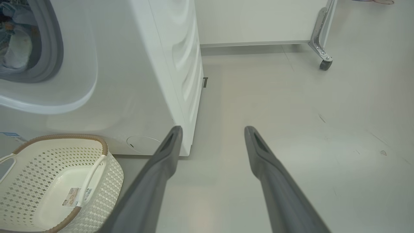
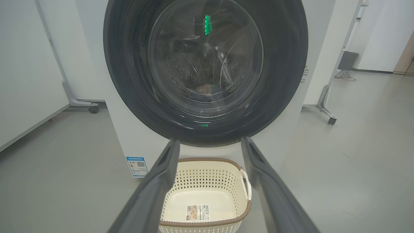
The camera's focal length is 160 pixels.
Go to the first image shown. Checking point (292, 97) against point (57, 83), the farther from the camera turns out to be point (292, 97).
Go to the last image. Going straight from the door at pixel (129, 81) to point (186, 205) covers 0.431 m.
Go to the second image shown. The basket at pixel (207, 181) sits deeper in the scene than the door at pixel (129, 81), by 0.176 m.
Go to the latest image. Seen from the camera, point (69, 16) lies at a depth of 0.730 m.
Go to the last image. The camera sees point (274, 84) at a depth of 0.400 m.
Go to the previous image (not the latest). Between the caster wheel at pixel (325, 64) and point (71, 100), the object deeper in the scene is the caster wheel at pixel (325, 64).
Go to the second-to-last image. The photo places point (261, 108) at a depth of 0.606 m.
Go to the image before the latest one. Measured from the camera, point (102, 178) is 0.341 m away.
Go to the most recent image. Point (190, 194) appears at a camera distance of 0.563 m.
